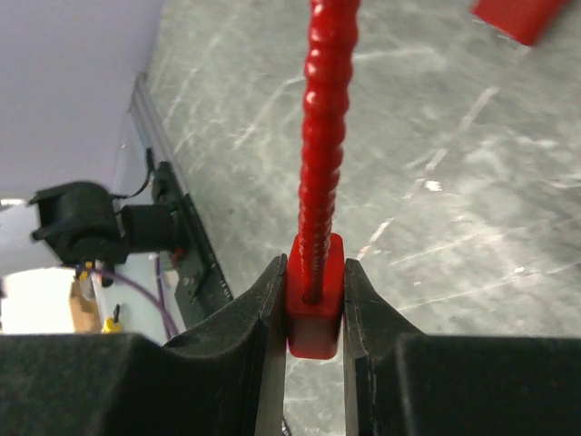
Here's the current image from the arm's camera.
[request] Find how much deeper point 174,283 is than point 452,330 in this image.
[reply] Point 174,283 sits 13.6 in further back.
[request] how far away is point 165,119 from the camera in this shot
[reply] 23.2 in or so.
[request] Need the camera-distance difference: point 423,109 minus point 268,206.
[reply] I'd say -5.6 in.
